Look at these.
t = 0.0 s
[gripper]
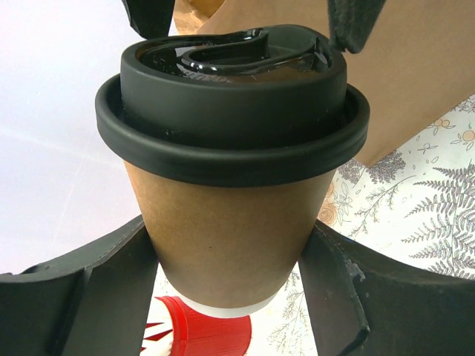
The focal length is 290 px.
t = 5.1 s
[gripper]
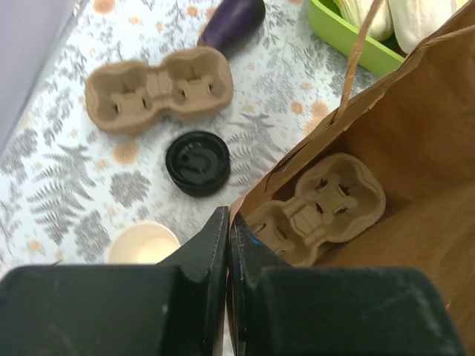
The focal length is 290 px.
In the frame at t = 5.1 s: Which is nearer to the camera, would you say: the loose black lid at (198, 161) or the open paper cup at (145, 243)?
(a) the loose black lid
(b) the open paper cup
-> b
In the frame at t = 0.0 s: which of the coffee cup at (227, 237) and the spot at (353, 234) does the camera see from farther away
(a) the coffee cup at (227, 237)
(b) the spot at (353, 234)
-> b
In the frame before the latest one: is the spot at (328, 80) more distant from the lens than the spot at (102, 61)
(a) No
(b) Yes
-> a
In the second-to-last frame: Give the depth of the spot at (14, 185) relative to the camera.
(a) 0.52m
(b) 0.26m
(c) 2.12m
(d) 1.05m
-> a
